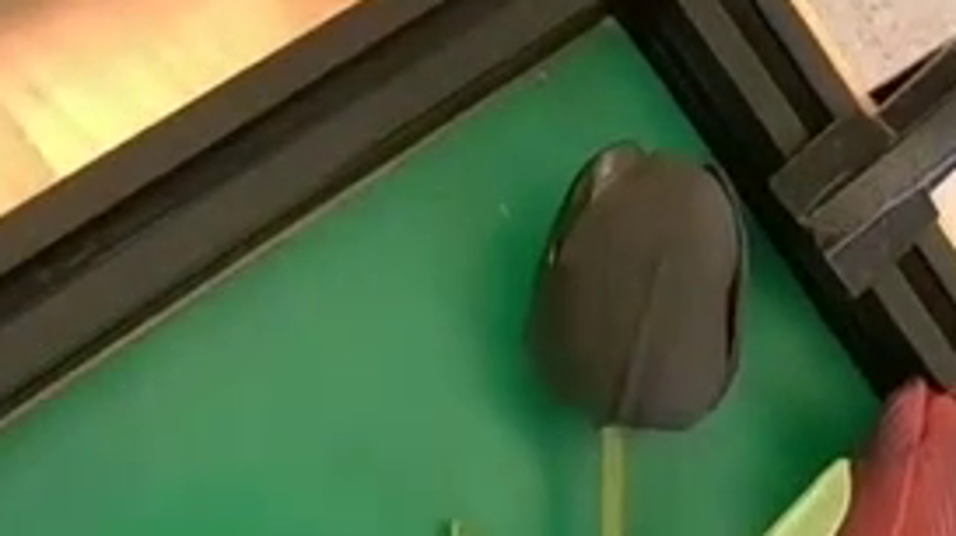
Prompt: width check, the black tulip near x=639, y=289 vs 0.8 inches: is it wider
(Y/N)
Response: Y

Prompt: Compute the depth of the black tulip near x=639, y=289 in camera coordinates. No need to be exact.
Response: 7 inches

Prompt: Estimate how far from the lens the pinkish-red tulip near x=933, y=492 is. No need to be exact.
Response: 7 inches

